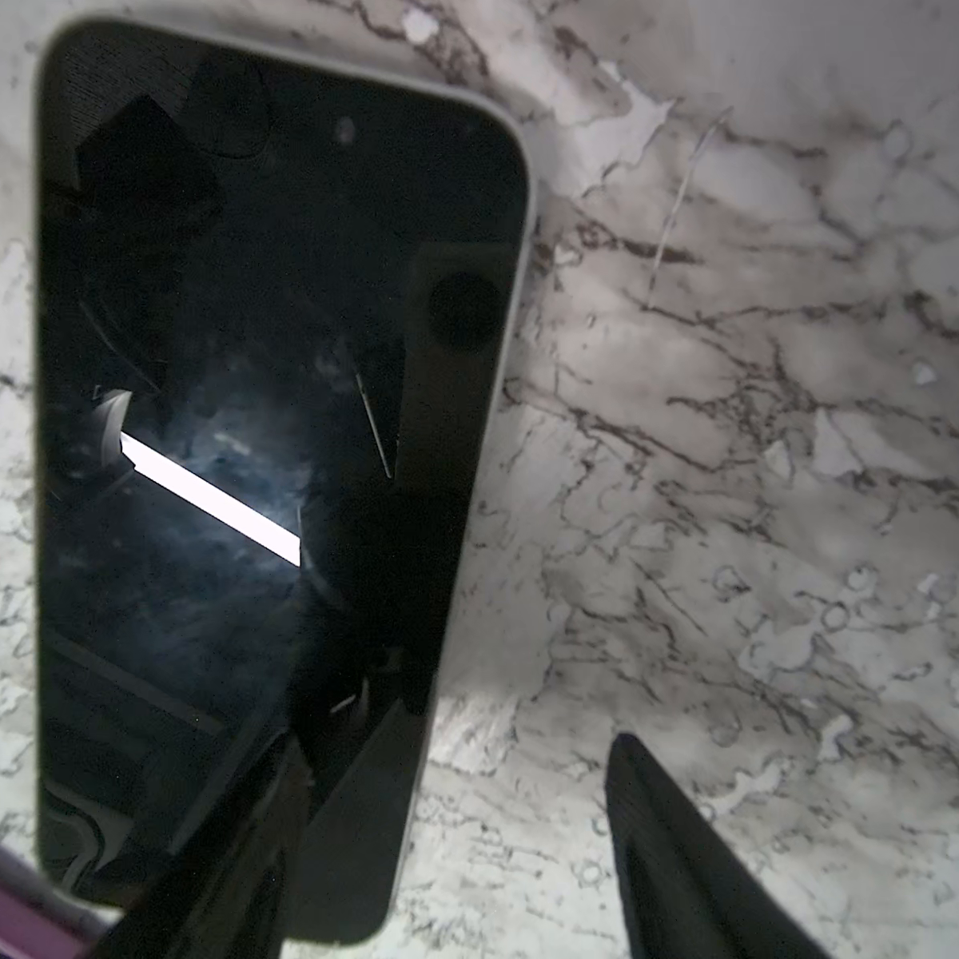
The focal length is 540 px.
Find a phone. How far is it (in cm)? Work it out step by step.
Pixel: (253, 332)
Endpoints: (36, 487), (471, 490)
Apparent size = sqrt((471 - 36)^2 + (490 - 487)^2) = 435 px
Actual size: about 7.2 cm
Depth = focal length * actual size / apparent size = 540 * 7.2 / 435 = 8.9 cm
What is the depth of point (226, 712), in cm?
9.8
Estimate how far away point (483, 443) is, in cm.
8.6
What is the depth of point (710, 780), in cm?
11.0
